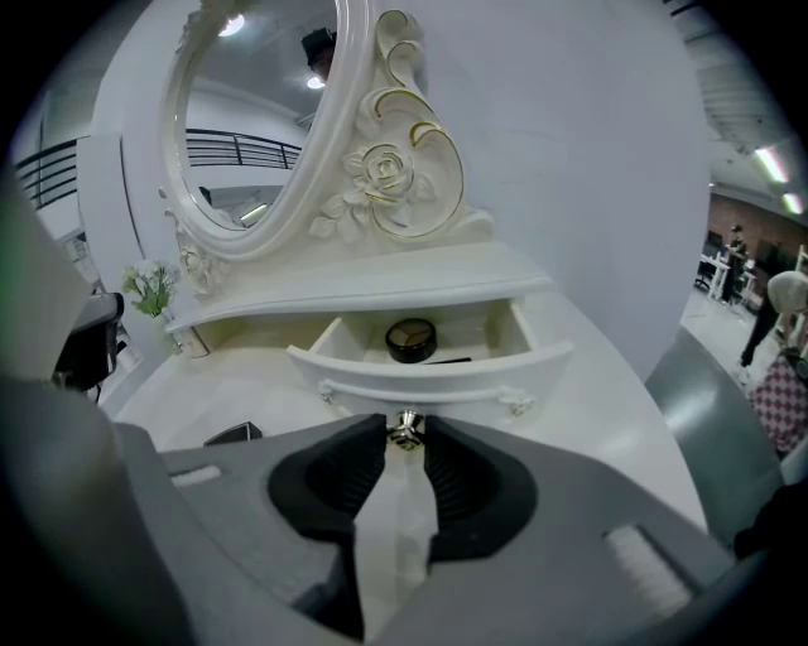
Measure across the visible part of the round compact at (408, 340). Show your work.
Real size ≈ 4.6 cm
Endpoints: (385, 340), (436, 340)
Apparent size = 436 - 385 = 51 px
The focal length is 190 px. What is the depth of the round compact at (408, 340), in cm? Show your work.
Distance from the camera = focal length * real size / apparent size = 190 * 4.6 / 51 = 17.1 cm
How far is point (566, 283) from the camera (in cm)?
25.0
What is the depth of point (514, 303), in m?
0.132
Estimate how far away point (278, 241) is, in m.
0.254
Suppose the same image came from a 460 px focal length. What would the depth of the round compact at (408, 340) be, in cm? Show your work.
Distance from the camera = focal length * real size / apparent size = 460 * 4.6 / 51 = 41.5 cm
